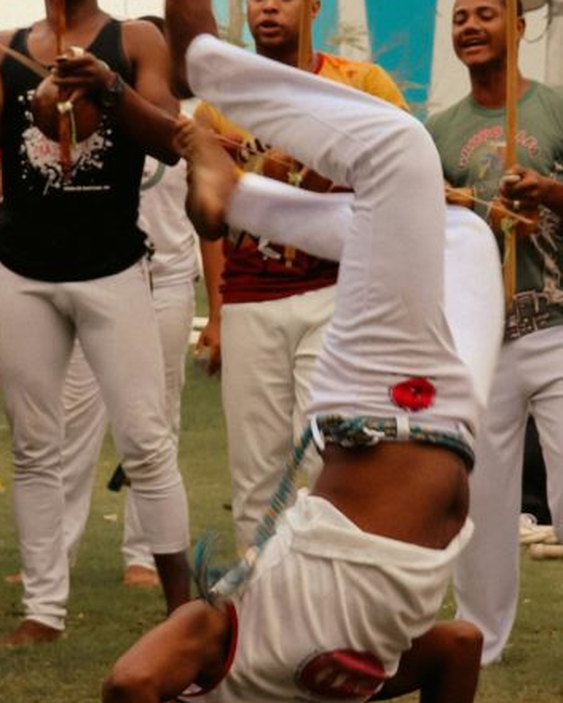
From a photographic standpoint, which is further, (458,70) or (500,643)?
(458,70)

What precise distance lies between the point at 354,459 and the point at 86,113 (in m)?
2.37

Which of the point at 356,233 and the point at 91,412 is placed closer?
the point at 356,233

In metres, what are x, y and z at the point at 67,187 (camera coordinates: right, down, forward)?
(-0.70, -0.54, 7.22)

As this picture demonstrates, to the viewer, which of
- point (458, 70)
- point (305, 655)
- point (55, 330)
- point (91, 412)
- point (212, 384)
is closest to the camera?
point (305, 655)

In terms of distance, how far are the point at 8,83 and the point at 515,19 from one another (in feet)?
5.94

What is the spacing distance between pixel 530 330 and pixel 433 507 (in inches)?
100

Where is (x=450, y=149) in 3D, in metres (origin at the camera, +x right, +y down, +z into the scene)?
(0.57, -0.69, 7.45)

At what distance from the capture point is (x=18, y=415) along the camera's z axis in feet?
24.4

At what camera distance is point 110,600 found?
8.70 m

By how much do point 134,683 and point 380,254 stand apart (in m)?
1.11

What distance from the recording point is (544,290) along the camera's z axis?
24.3 feet

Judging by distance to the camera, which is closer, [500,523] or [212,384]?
[500,523]

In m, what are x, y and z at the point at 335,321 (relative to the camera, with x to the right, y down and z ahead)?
(0.13, -0.07, 5.09)

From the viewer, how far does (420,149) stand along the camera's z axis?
4980mm

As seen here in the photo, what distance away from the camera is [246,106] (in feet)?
16.5

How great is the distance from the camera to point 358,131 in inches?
194

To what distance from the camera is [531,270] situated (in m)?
7.41

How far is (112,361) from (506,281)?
1.40 m

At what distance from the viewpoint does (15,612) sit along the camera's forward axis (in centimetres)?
831

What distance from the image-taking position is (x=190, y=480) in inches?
525

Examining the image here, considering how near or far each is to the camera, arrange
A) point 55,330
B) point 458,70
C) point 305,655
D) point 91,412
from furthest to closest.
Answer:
point 458,70 > point 91,412 > point 55,330 > point 305,655

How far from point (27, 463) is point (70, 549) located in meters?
1.36
